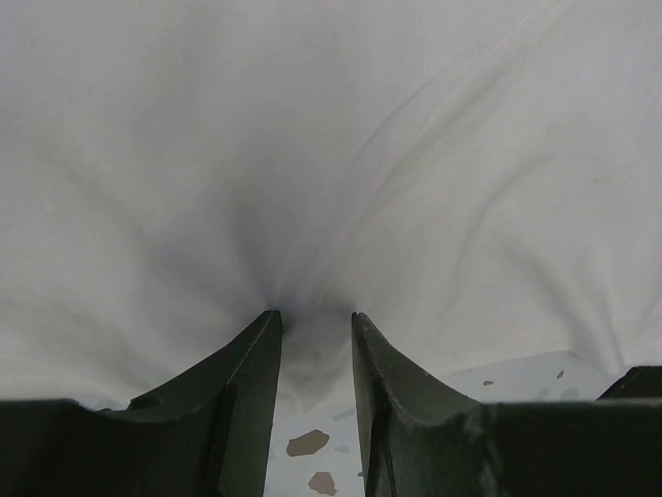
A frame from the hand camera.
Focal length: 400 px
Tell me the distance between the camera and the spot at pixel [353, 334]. 13.8 cm
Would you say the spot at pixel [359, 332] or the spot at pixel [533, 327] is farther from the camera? the spot at pixel [533, 327]
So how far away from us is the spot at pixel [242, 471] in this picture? 8.3 cm
